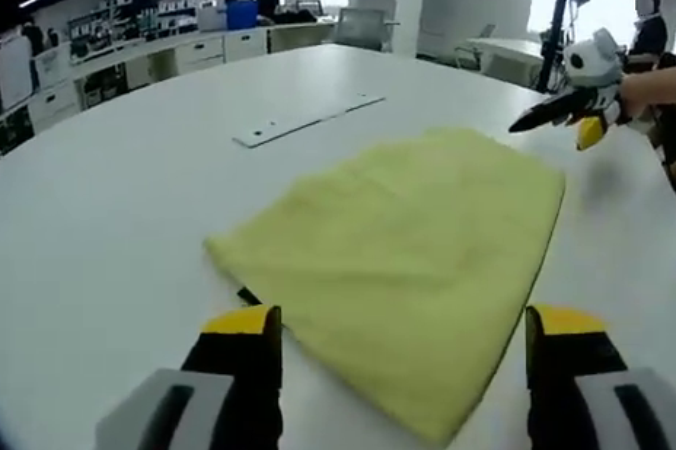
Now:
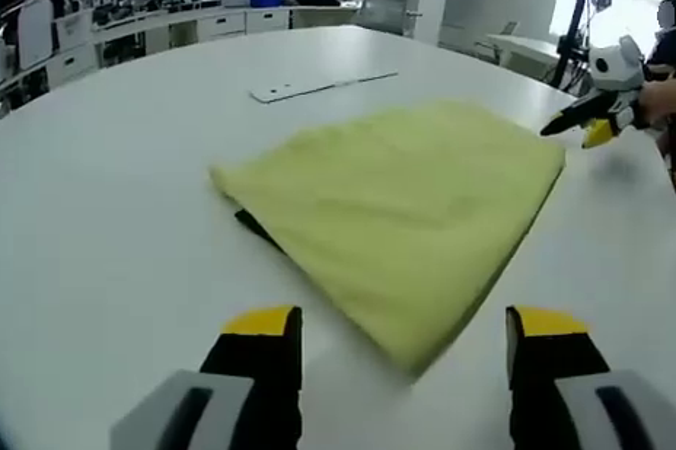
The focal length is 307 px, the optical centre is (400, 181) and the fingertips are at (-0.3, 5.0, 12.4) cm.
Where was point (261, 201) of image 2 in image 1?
[262, 279]
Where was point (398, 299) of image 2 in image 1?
[417, 376]
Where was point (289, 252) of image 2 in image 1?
[301, 339]
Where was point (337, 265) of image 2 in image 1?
[353, 350]
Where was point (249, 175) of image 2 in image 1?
[245, 246]
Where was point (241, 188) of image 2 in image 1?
[238, 264]
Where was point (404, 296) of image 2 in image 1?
[423, 372]
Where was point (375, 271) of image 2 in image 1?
[391, 349]
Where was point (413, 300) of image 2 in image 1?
[432, 375]
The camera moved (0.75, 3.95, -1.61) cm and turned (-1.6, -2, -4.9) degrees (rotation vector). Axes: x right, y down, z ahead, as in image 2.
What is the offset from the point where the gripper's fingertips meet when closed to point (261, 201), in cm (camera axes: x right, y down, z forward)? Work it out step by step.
Match in image 1: (262, 279)
Lens distortion: too large to triangulate
Depth by eye ≈ 21.8 cm
Right of the camera ≈ -10.6 cm
Down from the camera ≈ 1.6 cm
From the fingertips = (right, down, depth) − fingertips = (-10.6, 1.6, 21.8) − (-0.3, 5.0, 12.4) = (-10.3, -3.4, 9.4) cm
Between the fingers? no
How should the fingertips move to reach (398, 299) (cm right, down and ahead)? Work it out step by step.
Match in image 1: (417, 376)
Lens distortion: too large to triangulate
Depth by eye ≈ 17.0 cm
Right of the camera ≈ -0.1 cm
Down from the camera ≈ 6.9 cm
From the fingertips = (right, down, depth) − fingertips = (-0.1, 6.9, 17.0) − (-0.3, 5.0, 12.4) = (0.2, 1.9, 4.6) cm
Between the fingers? no
